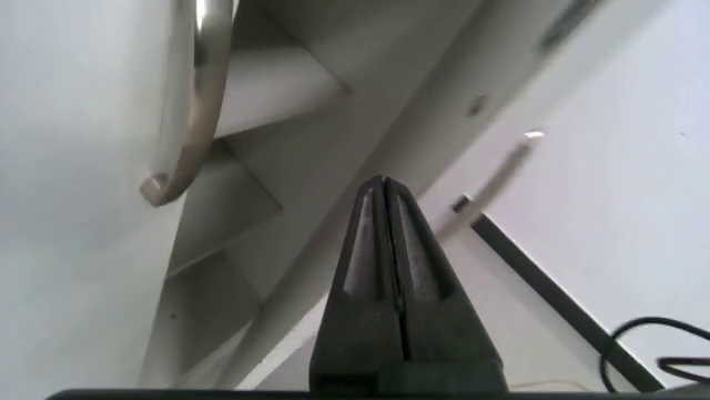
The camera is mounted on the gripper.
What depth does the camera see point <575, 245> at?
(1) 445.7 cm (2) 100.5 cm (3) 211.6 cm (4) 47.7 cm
(2)
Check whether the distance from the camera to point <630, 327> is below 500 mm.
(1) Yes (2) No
(2)
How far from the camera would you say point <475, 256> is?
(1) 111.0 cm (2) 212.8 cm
(1)
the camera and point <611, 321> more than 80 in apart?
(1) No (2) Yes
(1)
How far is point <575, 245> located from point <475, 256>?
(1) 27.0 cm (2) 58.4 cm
(1)
